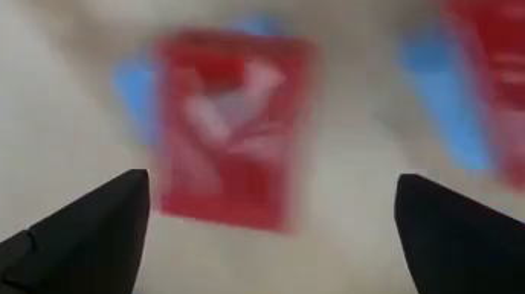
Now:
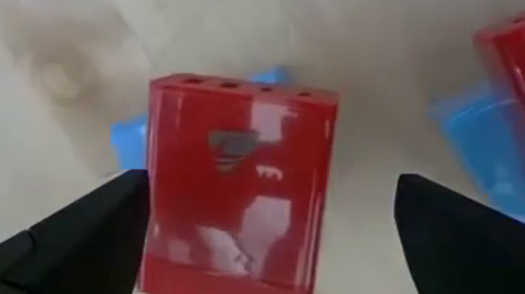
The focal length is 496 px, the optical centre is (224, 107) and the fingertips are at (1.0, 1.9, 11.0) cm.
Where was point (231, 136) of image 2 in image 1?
[223, 91]
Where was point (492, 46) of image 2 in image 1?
[454, 14]
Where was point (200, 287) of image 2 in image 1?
[204, 207]
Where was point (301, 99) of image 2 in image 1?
[282, 61]
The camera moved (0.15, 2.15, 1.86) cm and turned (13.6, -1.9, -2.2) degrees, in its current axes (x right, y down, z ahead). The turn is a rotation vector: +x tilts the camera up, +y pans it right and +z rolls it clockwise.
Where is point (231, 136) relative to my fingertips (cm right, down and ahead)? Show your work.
Same point in image 1: (223, 91)
Lens distortion: small
Without the rotation = (223, 91) rotated by (-13.6, 1.9, 2.2) degrees = (238, 210)
Shift in y = 210 - 136 = 74 px
Pixels from centre = 210 - 107 = 103 px
Depth = (focal length * move down - pixels from centre * move ahead) / shift = (496 * 2.15 - 103 * 1.86) / 74 = (1066.4 - 191.58) / 74 = 874.82 / 74 = 11.8 cm
Right of the camera = (x - centre x) * depth / focal length = (231 - 224) * 11.8 / 496 = 0.2 cm
Down from the camera = (y - centre y) * depth / focal length = (136 - 107) * 11.8 / 496 = 0.7 cm
From the fingertips = (right, down, depth) - fingertips = (0.2, 0.7, 11.8) - (1.0, 1.9, 11.0) = (-0.8, -1.2, 0.8) cm
Between the fingers? maybe
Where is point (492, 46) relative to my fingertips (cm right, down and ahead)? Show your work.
Same point in image 1: (454, 14)
Lens distortion: small
Without the rotation = (454, 14) rotated by (-13.6, 1.9, 2.2) degrees = (472, 141)
Shift in y = 141 - 46 = 95 px
Pixels from centre = 141 - 107 = 34 px
Depth = (focal length * move down - pixels from centre * move ahead) / shift = (496 * 2.15 - 34 * 1.86) / 95 = (1066.4 - 63.24) / 95 = 1003.16 / 95 = 10.6 cm
Right of the camera = (x - centre x) * depth / focal length = (492 - 224) * 10.6 / 496 = 5.7 cm
Down from the camera = (y - centre y) * depth / focal length = (46 - 107) * 10.6 / 496 = -1.3 cm
From the fingertips = (right, down, depth) - fingertips = (5.7, -1.3, 10.6) - (1.0, 1.9, 11.0) = (4.7, -3.2, -0.4) cm
Between the fingers? no
